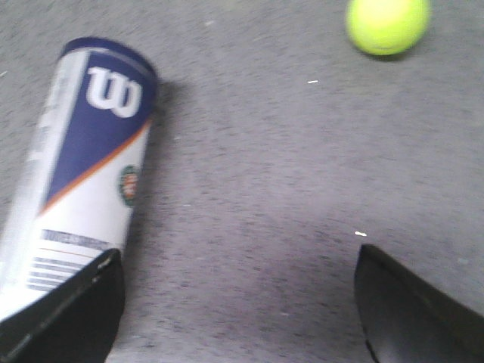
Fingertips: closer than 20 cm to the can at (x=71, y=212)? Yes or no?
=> Yes.
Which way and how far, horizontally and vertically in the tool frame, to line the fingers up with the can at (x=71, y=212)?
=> Left: 10.8 cm, down: 3.4 cm.
